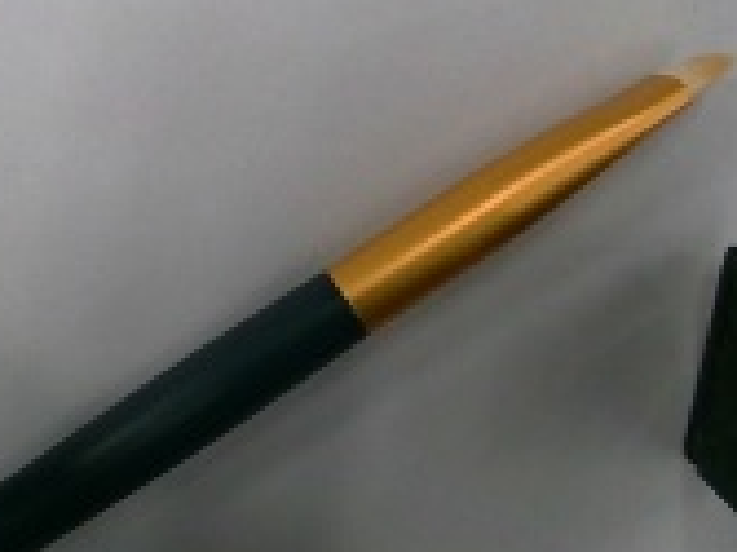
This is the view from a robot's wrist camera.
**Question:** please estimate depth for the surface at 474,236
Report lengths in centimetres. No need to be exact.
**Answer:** That's 9 centimetres.

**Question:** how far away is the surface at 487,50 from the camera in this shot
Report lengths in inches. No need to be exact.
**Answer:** 4 inches or so.

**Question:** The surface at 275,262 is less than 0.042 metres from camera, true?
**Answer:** No.

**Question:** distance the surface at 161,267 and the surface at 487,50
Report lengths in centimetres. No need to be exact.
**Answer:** It's about 4 centimetres.

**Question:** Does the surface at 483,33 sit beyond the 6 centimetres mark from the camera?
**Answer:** Yes.

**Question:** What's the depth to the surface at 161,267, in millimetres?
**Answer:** 92 millimetres.

